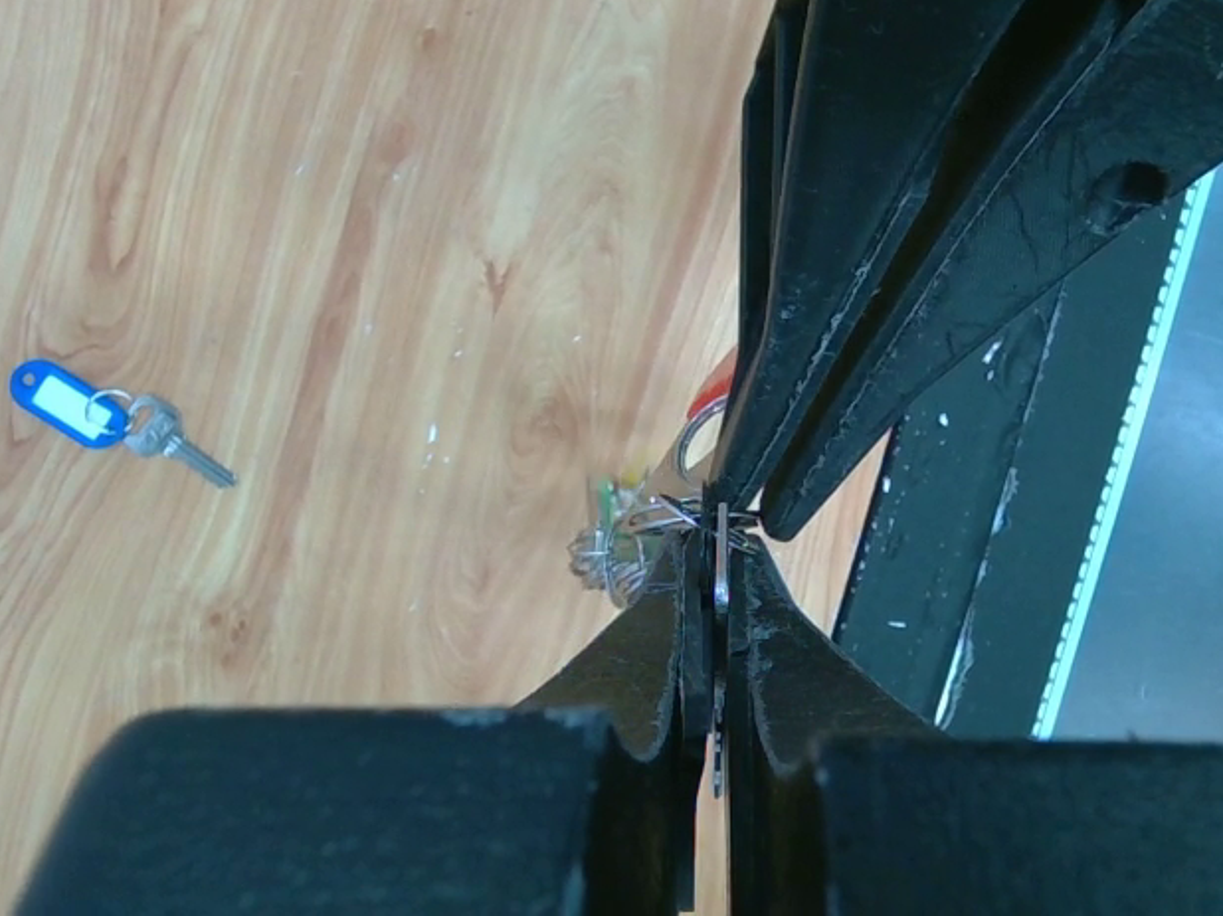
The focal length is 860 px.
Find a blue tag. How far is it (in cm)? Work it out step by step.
Position in the image: (52, 392)
Endpoints: (14, 371), (124, 437)
Span in the image = sqrt((124 - 14)**2 + (437 - 371)**2) = 128 px
Physical span ~ 5.1 cm
Distance from the camera = focal length * physical span / span in the image = 860 * 5.1 / 128 = 34.3 cm
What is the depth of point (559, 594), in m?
0.406
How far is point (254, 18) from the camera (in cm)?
36.7
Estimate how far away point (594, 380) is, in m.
0.403
